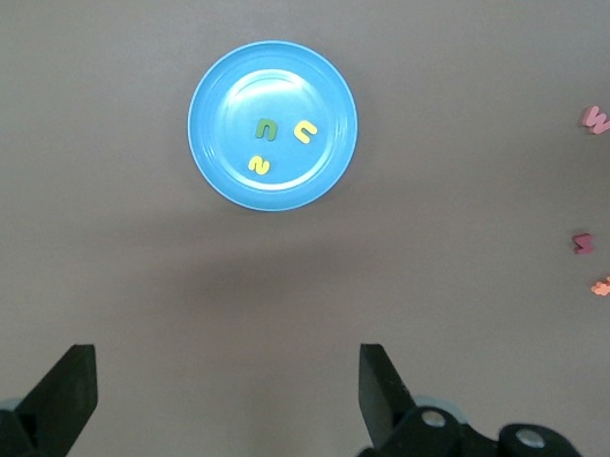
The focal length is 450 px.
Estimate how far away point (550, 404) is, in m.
0.609
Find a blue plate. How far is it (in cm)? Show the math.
Pixel: (224, 111)
Endpoints: (212, 66), (332, 186)
Size in the image = √((332 - 212)² + (186 - 66)²) = 170 px
Physical size ≈ 19.8 cm
Depth = focal length × physical size / size in the image = 450 × 19.8 / 170 = 52.4 cm
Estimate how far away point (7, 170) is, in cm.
54.7
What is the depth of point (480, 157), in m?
0.555
